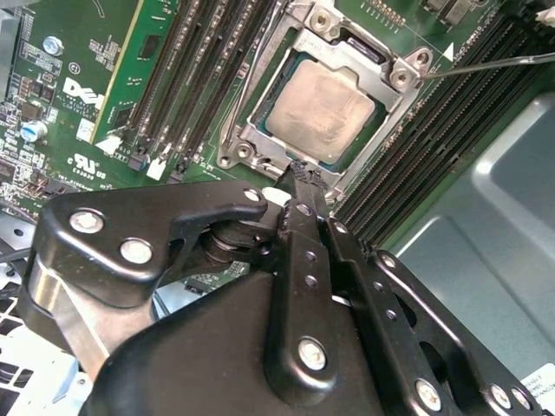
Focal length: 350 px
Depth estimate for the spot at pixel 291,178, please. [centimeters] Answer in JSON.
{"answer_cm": 15.1}
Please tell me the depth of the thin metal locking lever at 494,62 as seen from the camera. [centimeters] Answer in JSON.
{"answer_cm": 12.6}
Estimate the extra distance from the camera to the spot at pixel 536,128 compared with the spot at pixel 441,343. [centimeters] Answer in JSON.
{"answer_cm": 7.6}
